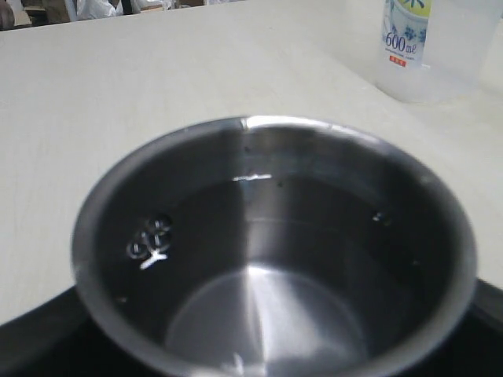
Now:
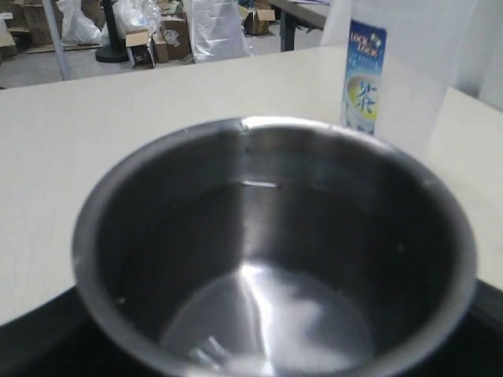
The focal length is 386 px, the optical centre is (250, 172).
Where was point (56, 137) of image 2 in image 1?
[64, 66]
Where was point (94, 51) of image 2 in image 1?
hidden
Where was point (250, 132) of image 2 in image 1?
moved
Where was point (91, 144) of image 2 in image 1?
[101, 72]
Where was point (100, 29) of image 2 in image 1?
[115, 7]
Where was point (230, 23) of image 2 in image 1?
out of view
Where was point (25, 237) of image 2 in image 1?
[27, 153]
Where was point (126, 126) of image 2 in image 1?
[139, 57]
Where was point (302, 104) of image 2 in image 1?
[332, 35]
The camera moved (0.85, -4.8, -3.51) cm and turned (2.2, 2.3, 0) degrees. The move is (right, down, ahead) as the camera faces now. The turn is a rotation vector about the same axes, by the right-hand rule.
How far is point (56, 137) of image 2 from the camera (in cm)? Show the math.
Match in image 1: (64, 66)
Lens distortion: small
With the camera's turn undone = (64, 66) rotated by (-2.2, -2.3, 0) degrees = (46, 80)
Parallax in y = 80 - 137 = -57 px
Pixels from centre = 80 - 172 = -92 px
Depth = (focal length × move down - pixels from centre × move ahead) / parallax = (386 × (-4.8) - (-92) × (-3.51)) / (-57) = (-1852.8 - 322.92) / (-57) = -2175.72 / (-57) = 38.2 cm
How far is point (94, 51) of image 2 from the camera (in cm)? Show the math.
Match in image 1: hidden, so can't triangulate
Depth by eye ≈ 301.0 cm
